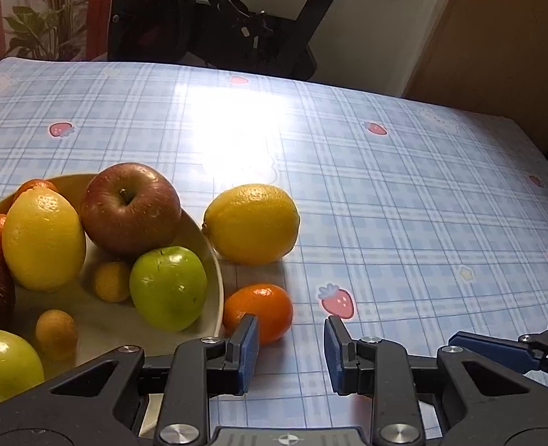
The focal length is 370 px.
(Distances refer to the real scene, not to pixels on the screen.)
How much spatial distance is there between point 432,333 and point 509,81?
55.4 cm

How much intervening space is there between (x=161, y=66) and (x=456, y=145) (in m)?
0.403

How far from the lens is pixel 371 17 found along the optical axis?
1.088 meters

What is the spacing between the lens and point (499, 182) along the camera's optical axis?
42.7cm

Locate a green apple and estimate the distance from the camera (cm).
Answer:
(169, 286), 19.9 cm

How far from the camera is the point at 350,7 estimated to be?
42.99 inches

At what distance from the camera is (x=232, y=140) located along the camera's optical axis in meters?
0.362

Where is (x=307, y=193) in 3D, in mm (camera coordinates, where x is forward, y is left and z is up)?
(333, -29, 26)

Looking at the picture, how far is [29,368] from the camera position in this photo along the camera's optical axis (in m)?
0.150

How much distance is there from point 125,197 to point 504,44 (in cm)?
65.1

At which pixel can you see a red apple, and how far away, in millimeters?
[129, 209], 209 millimeters

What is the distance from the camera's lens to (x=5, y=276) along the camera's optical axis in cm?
17.9

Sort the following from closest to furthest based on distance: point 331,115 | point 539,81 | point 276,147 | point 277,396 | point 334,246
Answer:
point 277,396 → point 334,246 → point 276,147 → point 331,115 → point 539,81

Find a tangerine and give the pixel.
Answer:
(264,311)

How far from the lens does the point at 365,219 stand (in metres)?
0.325

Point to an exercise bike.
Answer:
(247, 6)

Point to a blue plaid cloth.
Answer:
(422,206)

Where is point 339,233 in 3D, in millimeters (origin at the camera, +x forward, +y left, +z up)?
(308, -54, -8)

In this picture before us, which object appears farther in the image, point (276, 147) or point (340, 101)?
point (340, 101)

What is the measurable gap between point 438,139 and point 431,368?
0.434m

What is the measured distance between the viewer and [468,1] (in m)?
0.495

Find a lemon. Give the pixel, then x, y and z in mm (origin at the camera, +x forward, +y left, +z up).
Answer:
(44, 239), at (186, 131, -8)

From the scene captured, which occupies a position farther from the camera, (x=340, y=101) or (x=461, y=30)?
(x=461, y=30)
